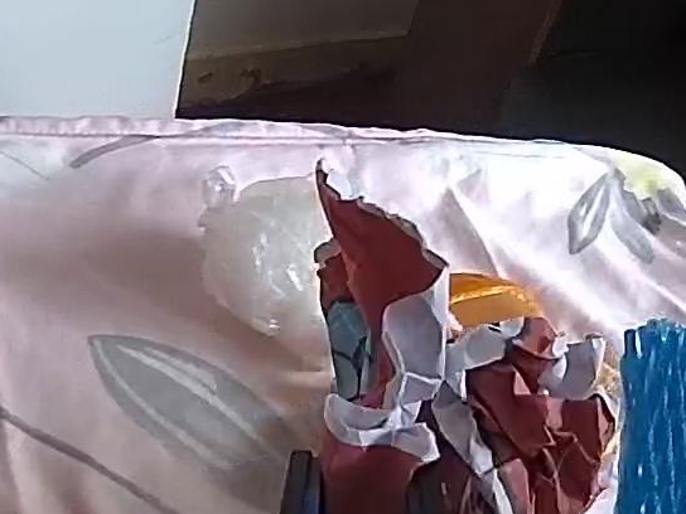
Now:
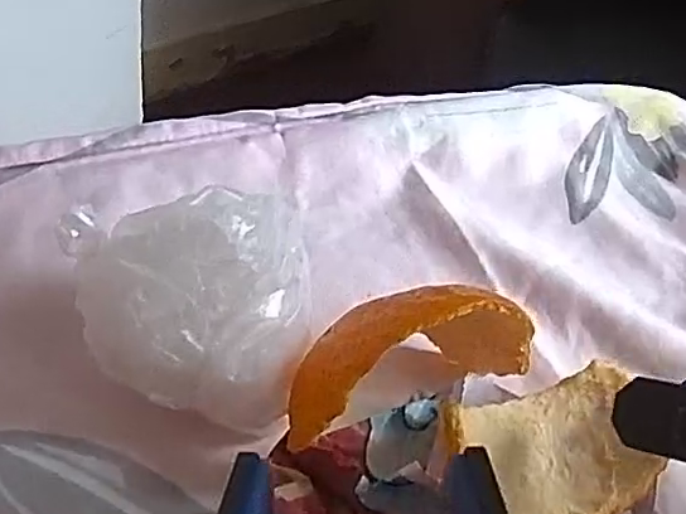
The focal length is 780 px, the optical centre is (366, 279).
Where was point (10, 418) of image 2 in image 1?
[125, 327]
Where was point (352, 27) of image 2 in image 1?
[373, 69]
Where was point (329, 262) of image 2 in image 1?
hidden
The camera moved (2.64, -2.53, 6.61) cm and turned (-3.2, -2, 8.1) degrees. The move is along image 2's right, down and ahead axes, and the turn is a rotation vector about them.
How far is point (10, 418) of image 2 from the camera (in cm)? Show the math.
Match in image 1: (125, 327)
Lens distortion: too large to triangulate
Depth by eye ≈ 19.6 cm
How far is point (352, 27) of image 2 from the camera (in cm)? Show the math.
Match in image 1: (373, 69)
Lens distortion: too large to triangulate
Depth by eye ≈ 139.1 cm
